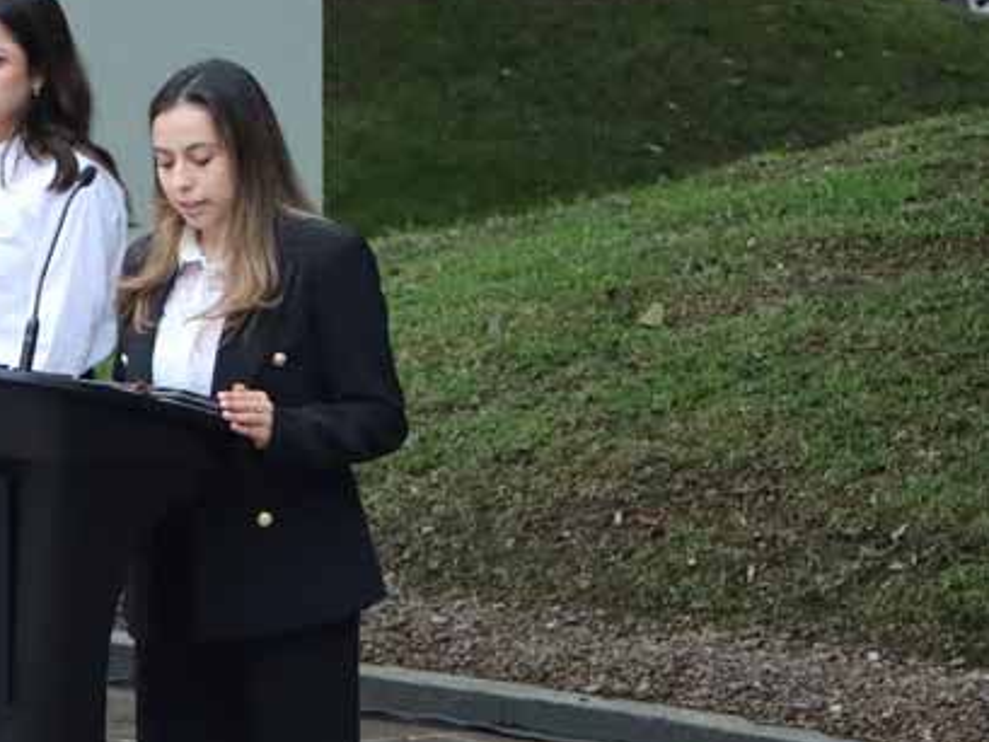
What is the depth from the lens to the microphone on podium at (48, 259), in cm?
1316.6
